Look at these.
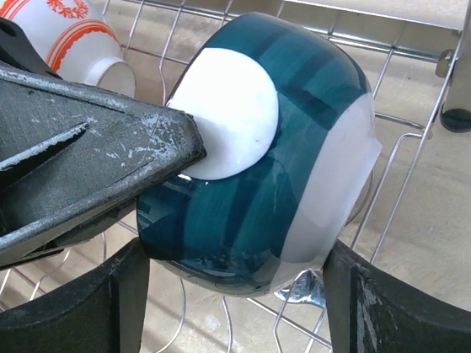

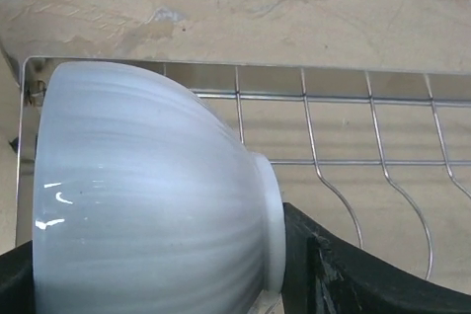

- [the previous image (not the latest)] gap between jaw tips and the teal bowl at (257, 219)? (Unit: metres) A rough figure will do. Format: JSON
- {"answer_m": 0.04}
